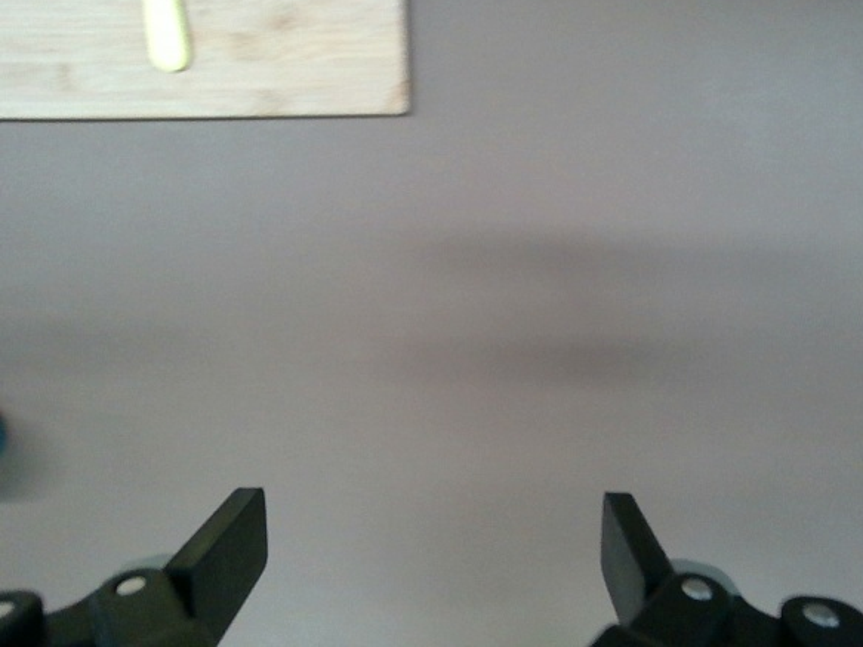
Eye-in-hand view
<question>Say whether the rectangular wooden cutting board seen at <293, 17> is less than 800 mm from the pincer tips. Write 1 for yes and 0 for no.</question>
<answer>1</answer>
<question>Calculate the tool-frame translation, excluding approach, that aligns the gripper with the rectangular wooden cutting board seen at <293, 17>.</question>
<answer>left by 117 mm, up by 227 mm</answer>
